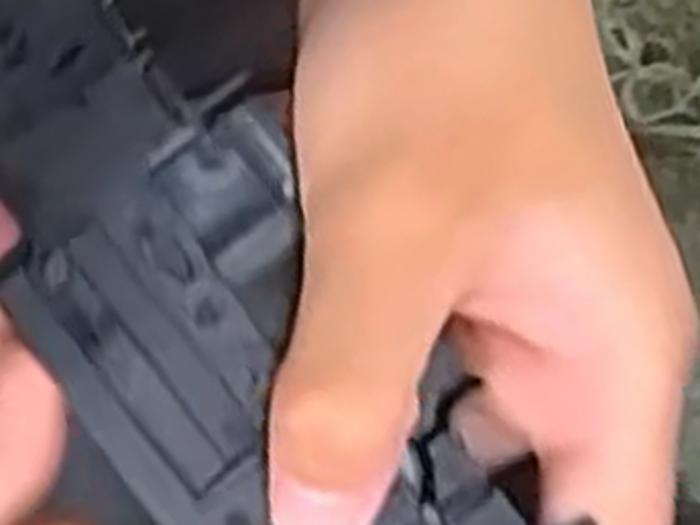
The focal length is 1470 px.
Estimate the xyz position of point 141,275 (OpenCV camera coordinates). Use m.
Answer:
(-0.030, 0.002, 0.212)

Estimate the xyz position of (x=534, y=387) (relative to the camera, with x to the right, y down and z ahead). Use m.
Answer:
(0.026, 0.018, 0.216)

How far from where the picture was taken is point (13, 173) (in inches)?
8.31

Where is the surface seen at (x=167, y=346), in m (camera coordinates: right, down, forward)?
(-0.026, 0.012, 0.211)

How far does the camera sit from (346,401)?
0.19 metres

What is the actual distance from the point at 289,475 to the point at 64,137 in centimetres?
6.0

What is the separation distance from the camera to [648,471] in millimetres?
210

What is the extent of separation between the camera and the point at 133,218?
21.2 centimetres

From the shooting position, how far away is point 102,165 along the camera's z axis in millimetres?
212

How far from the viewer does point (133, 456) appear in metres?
0.21

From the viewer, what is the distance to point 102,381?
0.689 ft

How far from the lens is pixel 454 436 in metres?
0.21

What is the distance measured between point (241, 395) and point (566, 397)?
0.148 ft

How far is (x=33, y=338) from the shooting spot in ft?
0.69

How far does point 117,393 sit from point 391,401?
4.4cm
